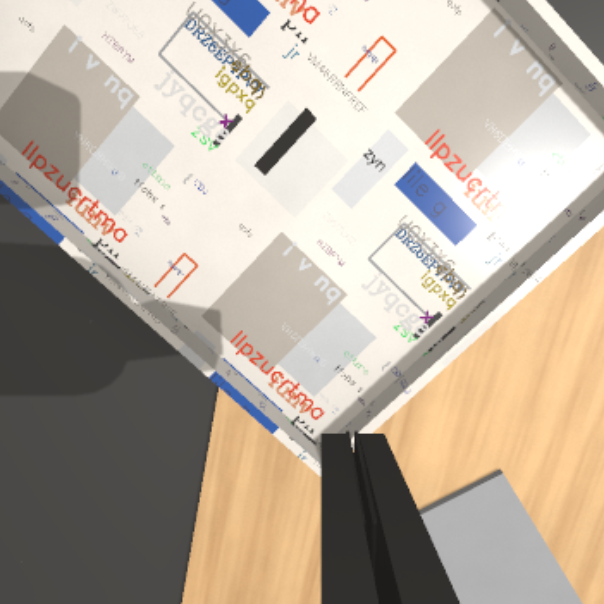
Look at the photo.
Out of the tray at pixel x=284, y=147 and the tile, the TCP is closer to the tray.
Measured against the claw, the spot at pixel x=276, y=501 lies left.
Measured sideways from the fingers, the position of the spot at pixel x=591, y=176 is one hundred millimetres right.
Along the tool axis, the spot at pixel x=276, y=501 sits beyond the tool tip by eighty-nine millimetres.
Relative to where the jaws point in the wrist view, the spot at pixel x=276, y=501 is eighty-three millimetres down.
